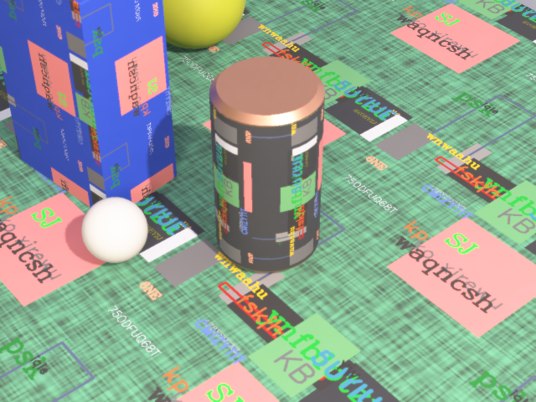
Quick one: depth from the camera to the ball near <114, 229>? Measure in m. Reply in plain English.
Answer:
Its depth is about 0.632 m.
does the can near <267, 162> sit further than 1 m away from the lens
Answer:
no
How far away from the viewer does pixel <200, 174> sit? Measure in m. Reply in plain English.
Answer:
About 0.725 m from the camera.
